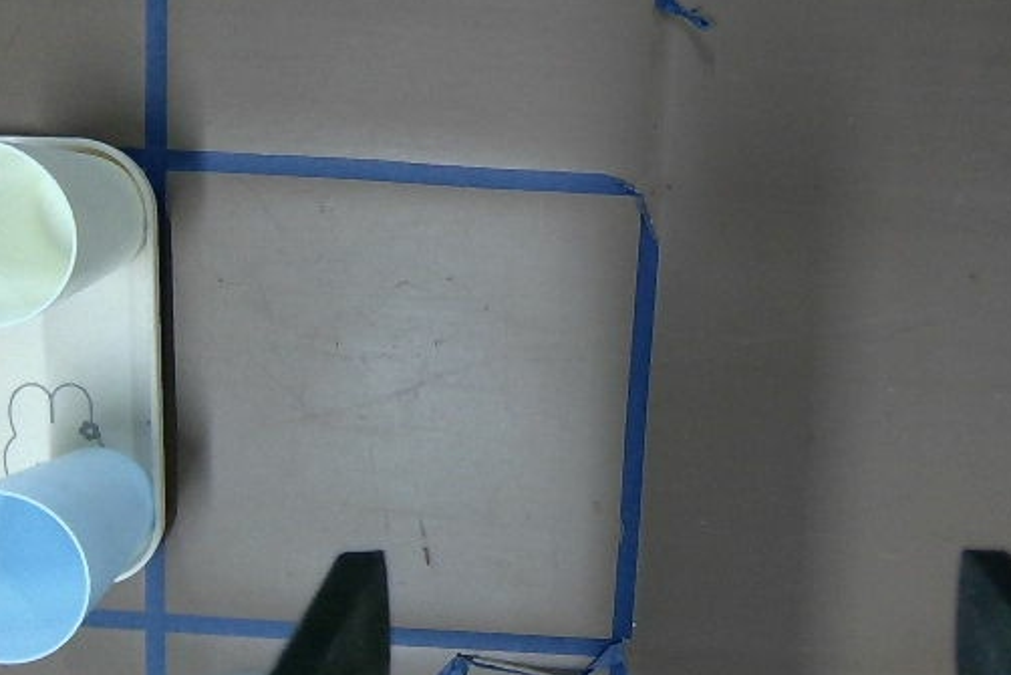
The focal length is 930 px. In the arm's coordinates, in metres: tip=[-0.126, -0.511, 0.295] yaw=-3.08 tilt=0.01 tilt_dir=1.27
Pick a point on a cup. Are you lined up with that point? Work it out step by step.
Cup: pixel (91, 536)
Where the gripper would land: (637, 280)
Offset right in the picture ≈ -0.234 m
Offset up in the picture ≈ -0.098 m
Picture right, in the arm's axes = (cos(yaw), sin(yaw)) = (cos(-3.08), sin(-3.08)) = (-0.998, -0.062)
Picture up, in the arm's axes = (-sin(yaw), cos(yaw)) = (0.062, -0.998)
Move = offset right × picture right + offset up × picture up = -0.234 × (-0.998, -0.062) + (-0.098) × (0.062, -0.998) = (0.227, 0.112) m
Target = tip + move = (-0.126, -0.511) + (0.227, 0.112) = (0.101, -0.399) m
Length of the move = √(0.227² + 0.112²) = 0.253 m
Lined up (within 0.02 m)? 0.253 ≥ 0.02, so no
